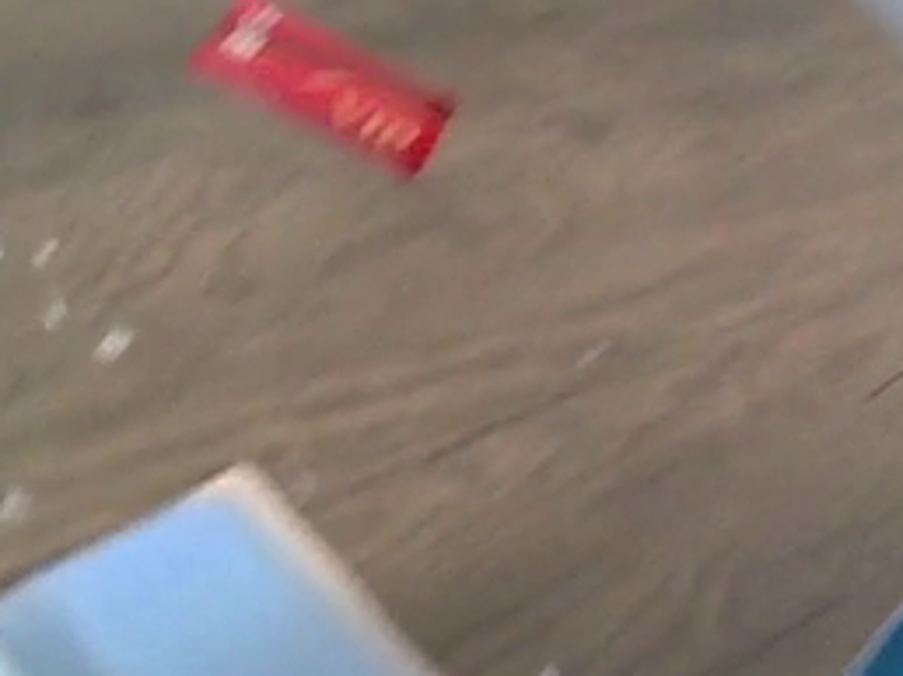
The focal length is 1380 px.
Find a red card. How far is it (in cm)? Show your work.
Location: (267, 50)
Edges: (214, 28), (438, 136)
Apparent size = sqrt((438 - 214)^2 + (136 - 28)^2) = 249 px
Real size ≈ 8.5 cm
Distance from the camera = focal length * real size / apparent size = 1380 * 8.5 / 249 = 47.1 cm
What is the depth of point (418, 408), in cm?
41.6
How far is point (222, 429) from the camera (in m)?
0.380
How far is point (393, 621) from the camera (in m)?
0.368
